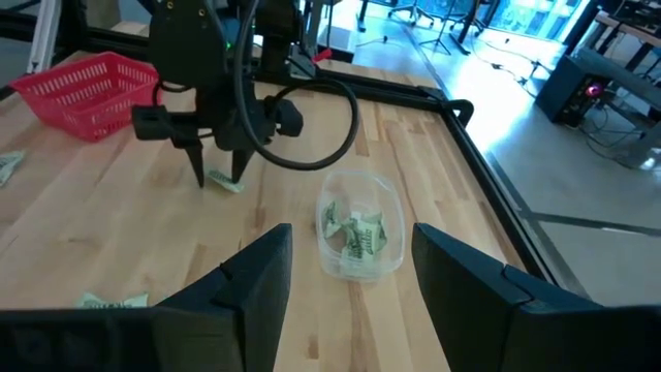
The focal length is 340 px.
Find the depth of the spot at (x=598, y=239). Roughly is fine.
The camera is 195 centimetres from the spot at (x=598, y=239).
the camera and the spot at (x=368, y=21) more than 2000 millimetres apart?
yes
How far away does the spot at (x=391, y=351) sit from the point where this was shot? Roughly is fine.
The spot at (x=391, y=351) sits about 31 centimetres away.
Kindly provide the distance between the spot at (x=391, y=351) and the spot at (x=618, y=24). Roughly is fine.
The distance is about 395 centimetres.
